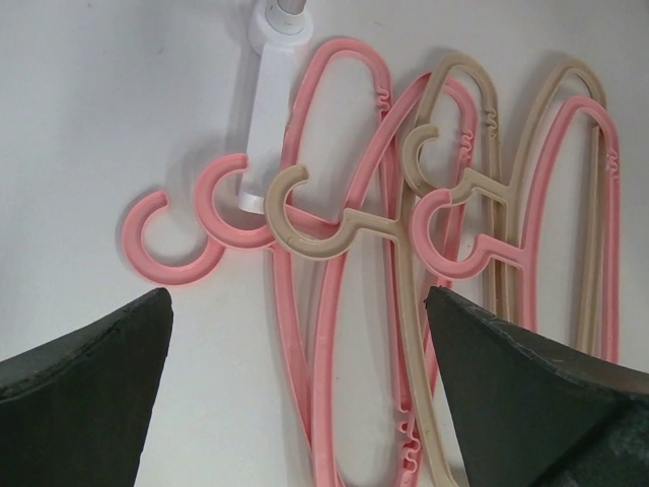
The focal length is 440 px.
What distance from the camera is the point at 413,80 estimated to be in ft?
1.46

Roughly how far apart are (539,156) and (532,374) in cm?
41.6

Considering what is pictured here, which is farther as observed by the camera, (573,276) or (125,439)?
(573,276)

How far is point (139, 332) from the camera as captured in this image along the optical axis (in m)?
0.11

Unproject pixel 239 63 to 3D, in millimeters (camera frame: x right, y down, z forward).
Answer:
(-77, -164, 393)

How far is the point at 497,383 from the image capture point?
10.1cm

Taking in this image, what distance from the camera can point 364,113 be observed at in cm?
41.8

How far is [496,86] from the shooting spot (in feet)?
1.56

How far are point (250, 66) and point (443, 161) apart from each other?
0.665ft

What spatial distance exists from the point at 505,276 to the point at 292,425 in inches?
8.86

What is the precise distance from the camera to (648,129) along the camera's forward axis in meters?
0.53

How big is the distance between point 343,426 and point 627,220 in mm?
376

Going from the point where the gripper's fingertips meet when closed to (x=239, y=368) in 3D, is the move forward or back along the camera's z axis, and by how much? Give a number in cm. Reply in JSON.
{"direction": "forward", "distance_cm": 17.5}

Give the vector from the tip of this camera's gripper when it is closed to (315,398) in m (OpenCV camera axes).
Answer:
(0.002, 0.096, 0.172)

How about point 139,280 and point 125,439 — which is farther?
point 139,280

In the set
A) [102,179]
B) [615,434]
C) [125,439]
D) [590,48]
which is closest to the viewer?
[615,434]

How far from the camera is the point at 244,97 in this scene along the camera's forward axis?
0.39 metres

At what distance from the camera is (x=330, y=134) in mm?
401

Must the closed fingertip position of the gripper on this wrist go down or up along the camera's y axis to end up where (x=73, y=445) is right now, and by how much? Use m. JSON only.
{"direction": "down", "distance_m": 0.020}

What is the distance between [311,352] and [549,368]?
0.27m

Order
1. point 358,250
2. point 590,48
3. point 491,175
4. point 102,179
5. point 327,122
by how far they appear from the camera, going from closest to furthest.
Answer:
point 102,179 < point 358,250 < point 327,122 < point 491,175 < point 590,48

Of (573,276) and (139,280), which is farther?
(573,276)

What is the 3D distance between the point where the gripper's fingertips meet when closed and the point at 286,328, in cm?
19.5

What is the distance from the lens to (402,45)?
1.485 feet

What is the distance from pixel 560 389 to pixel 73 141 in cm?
36.6

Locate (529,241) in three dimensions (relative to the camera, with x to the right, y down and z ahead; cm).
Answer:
(18.6, -0.1, 40.4)

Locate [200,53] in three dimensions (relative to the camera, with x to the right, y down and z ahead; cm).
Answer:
(-11.1, -17.0, 38.5)
